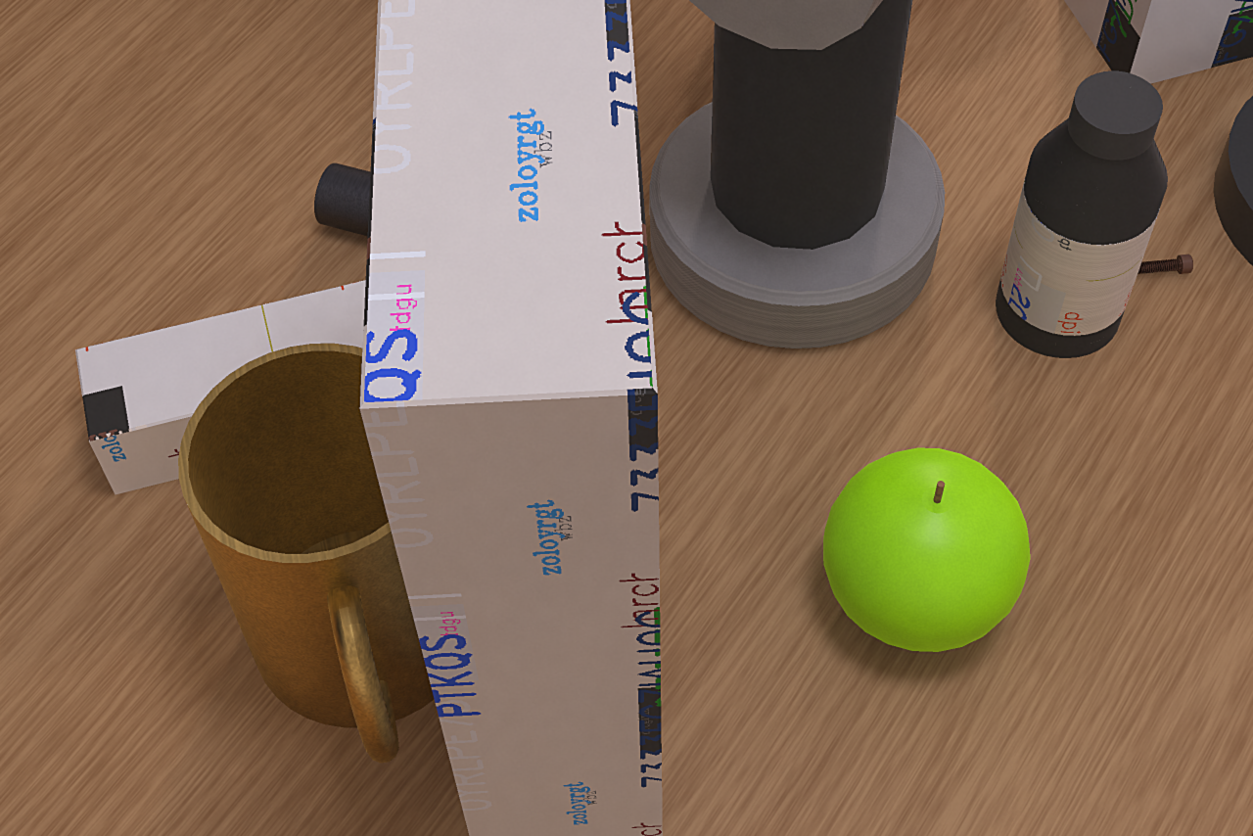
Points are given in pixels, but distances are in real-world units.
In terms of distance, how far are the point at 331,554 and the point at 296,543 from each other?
12.6 cm

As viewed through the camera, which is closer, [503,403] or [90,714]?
[503,403]

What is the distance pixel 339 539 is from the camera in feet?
2.130

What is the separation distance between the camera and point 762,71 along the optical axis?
0.612 metres

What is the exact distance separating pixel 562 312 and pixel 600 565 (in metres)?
0.066

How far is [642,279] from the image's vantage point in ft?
1.107

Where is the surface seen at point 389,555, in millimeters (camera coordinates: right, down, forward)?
(-71, 41, 531)

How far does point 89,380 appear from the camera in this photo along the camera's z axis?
65.0 cm

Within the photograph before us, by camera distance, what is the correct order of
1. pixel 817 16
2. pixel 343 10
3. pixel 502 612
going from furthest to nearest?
pixel 343 10 → pixel 817 16 → pixel 502 612

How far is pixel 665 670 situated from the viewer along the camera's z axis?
621mm

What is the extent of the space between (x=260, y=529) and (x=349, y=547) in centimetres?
10.5

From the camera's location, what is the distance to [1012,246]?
2.207ft

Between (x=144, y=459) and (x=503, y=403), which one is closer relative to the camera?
(x=503, y=403)

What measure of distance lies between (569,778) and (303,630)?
4.87 inches

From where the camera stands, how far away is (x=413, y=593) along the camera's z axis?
15.00 inches

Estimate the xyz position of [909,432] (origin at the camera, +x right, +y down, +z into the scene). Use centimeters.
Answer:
(10.8, 0.5, 67.5)

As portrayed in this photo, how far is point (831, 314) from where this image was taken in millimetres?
678
